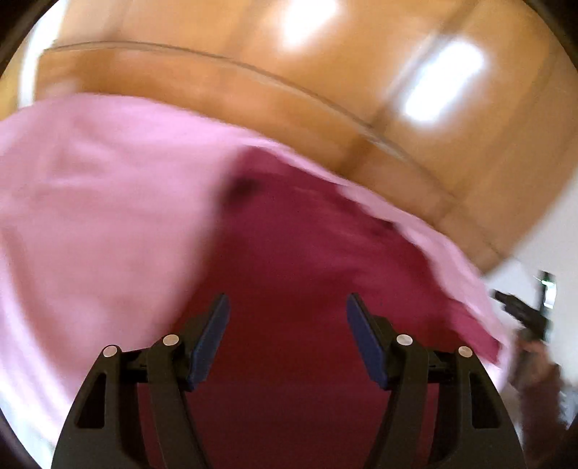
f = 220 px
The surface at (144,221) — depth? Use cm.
20.0cm

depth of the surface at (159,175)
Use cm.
24.9cm

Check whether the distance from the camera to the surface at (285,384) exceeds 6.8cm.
Yes

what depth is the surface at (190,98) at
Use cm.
42.9cm

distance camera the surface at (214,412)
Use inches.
4.9in

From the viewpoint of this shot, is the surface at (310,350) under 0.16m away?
No

